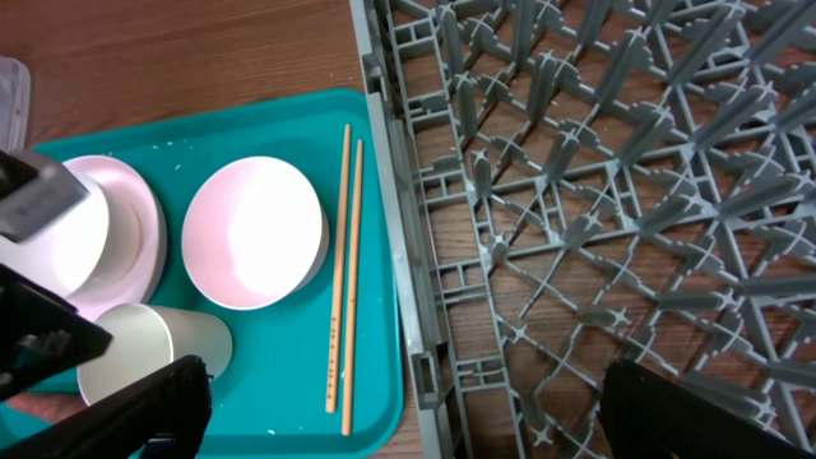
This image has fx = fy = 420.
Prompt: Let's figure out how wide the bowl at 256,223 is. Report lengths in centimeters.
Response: 11.7 centimeters.

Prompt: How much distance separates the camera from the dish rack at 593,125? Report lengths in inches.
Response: 12.9 inches.

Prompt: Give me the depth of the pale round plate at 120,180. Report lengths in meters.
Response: 0.385 meters.

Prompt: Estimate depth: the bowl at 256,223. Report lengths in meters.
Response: 0.359 meters.

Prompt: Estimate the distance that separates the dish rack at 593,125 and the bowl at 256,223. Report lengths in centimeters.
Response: 29.1 centimeters.

